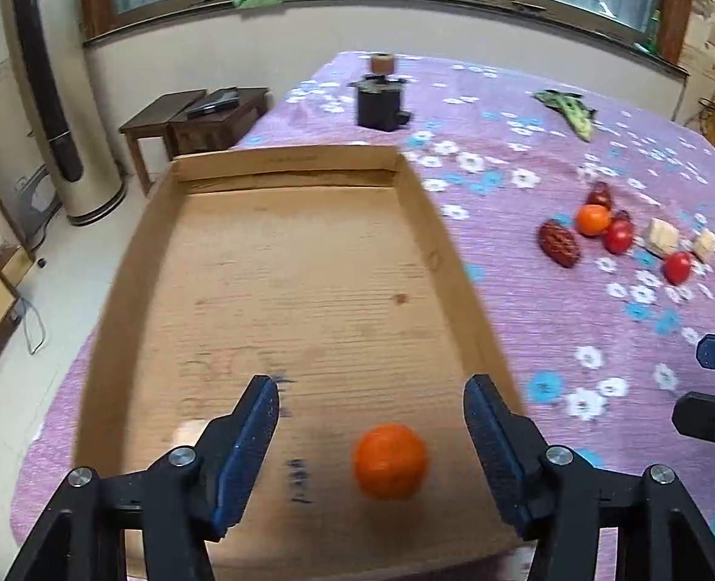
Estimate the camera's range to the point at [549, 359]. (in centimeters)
21.4 centimeters.
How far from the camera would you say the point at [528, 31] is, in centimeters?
102.1 centimeters.
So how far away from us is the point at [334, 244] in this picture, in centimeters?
27.3 centimeters.
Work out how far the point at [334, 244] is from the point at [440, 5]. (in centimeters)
128.4 centimeters.
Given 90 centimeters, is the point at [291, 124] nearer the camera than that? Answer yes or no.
Yes.
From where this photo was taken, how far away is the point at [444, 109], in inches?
18.7 inches.
